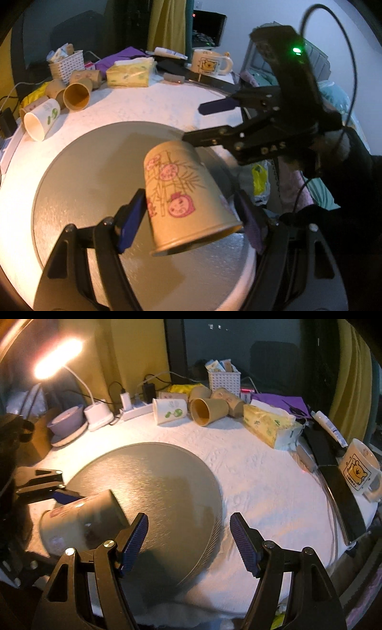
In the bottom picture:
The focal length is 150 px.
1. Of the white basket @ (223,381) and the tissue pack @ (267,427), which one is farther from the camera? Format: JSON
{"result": "white basket"}
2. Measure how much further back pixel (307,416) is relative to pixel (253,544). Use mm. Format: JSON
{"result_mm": 228}
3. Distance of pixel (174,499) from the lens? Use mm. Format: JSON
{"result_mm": 202}
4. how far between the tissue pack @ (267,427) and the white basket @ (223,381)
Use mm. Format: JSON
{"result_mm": 234}
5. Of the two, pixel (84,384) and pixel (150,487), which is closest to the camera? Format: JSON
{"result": "pixel (150,487)"}
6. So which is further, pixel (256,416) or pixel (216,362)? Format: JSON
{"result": "pixel (216,362)"}
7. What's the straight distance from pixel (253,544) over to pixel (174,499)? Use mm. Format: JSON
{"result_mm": 142}
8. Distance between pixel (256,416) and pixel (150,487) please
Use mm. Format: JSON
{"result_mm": 258}
